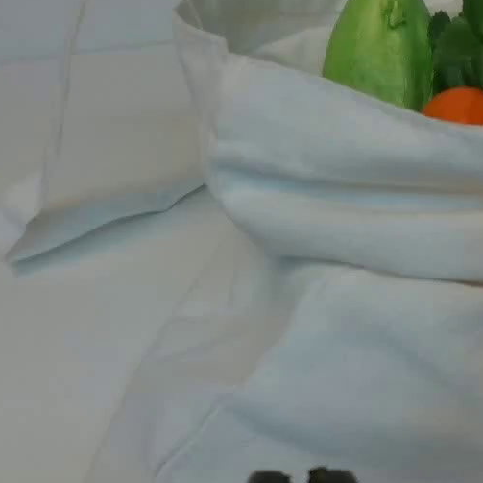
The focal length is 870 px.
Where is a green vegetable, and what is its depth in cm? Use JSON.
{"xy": [379, 50], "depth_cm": 29.1}
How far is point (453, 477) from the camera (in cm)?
25.5
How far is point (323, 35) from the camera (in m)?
0.333
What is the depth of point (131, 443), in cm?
29.3
